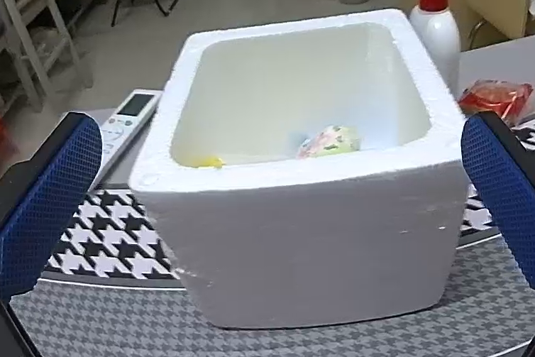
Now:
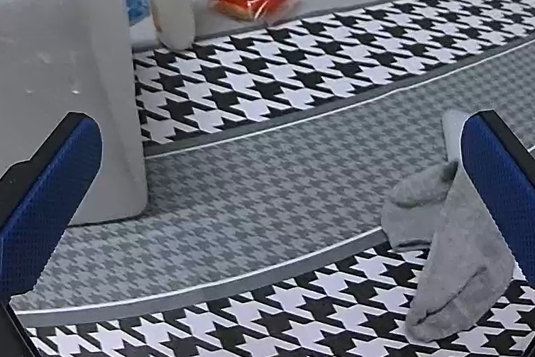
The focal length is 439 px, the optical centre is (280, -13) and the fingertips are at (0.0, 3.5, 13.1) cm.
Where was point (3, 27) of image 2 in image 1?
[409, 191]
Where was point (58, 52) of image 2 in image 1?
[444, 203]
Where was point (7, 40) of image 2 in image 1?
[407, 199]
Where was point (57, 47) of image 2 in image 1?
[445, 200]
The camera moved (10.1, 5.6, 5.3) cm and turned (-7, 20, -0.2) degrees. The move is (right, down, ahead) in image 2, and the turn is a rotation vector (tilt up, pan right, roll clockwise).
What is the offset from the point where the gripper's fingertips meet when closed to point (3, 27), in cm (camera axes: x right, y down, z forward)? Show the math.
In image 1: (409, 191)
Lens distortion: too large to triangulate
Depth ≈ 15.0 cm
Right of the camera ≈ -11.1 cm
Down from the camera ≈ 1.6 cm
From the fingertips = (right, down, depth) - fingertips = (-11.1, 1.6, 15.0) - (0.0, 3.5, 13.1) = (-11.1, -1.9, 1.9) cm
Between the fingers? no
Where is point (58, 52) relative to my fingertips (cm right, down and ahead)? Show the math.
In image 1: (444, 203)
Lens distortion: too large to triangulate
Depth ≈ 16.4 cm
Right of the camera ≈ -9.2 cm
Down from the camera ≈ 2.7 cm
From the fingertips = (right, down, depth) - fingertips = (-9.2, 2.7, 16.4) - (0.0, 3.5, 13.1) = (-9.2, -0.8, 3.3) cm
Between the fingers? no
